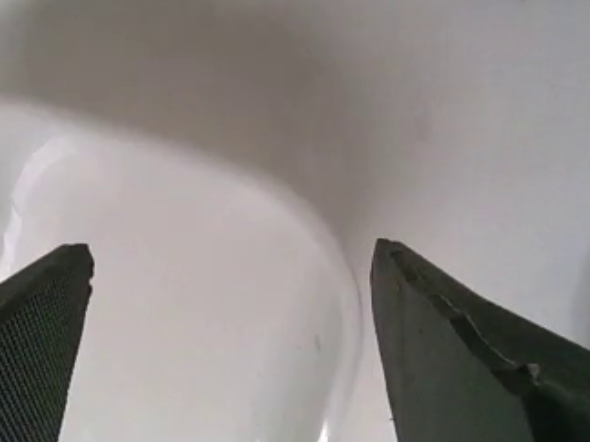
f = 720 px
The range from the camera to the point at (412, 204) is 26.4 centimeters.
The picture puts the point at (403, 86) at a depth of 25.6 centimeters.
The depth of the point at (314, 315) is 27.7 centimeters.
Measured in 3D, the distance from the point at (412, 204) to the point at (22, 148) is 15.6 centimeters.
